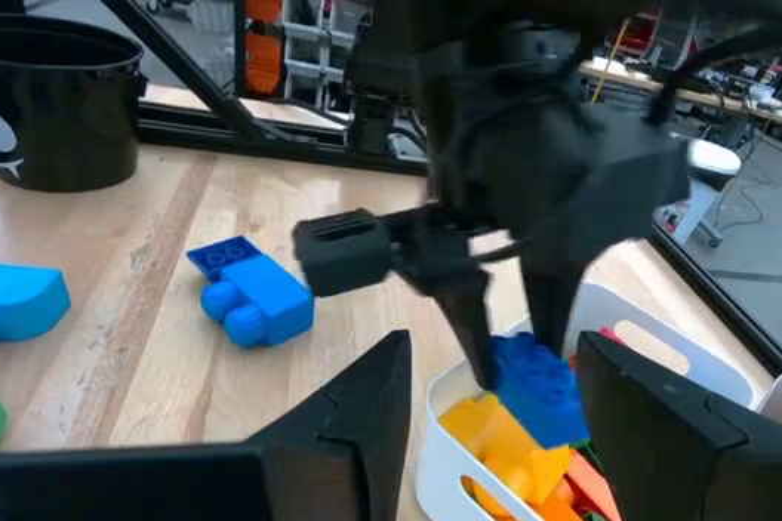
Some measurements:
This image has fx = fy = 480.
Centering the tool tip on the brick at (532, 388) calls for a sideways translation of 2.5 cm to the right.
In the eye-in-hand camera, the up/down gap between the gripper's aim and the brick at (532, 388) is 7.2 cm down.
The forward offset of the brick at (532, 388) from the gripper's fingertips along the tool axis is 9.0 cm.
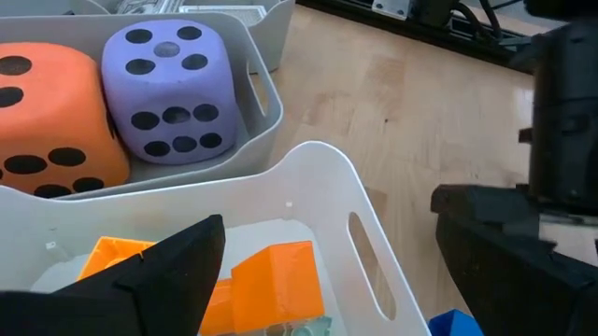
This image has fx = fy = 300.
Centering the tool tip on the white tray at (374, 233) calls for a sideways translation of 2.5 cm to the right.
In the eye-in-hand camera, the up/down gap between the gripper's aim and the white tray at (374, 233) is 2.4 cm down.
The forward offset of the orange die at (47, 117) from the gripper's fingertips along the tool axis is 5.8 cm.
